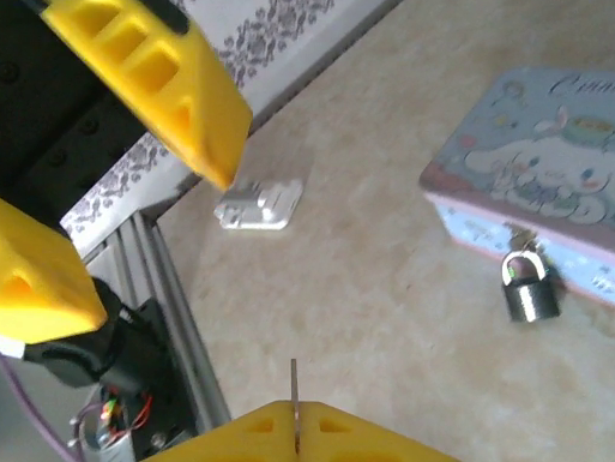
- So is the spot at (566, 21) further from the camera than 0.3 m, would you say?
- yes
- Depth comparison between the spot at (481, 323) and the spot at (95, 215): which is farther?
- the spot at (95, 215)
- Depth check: is the silvery shackle at (529, 294) in front of the spot at (161, 369) from the camera's point of view?
- yes
- If you measured from the camera, how much farther would the cartoon lid at (561, 208) be than the spot at (190, 143)? Report lengths in m.
- 0.179 m
- Please determine whether the spot at (385, 28) is closer to the camera than the spot at (379, 292).
- no
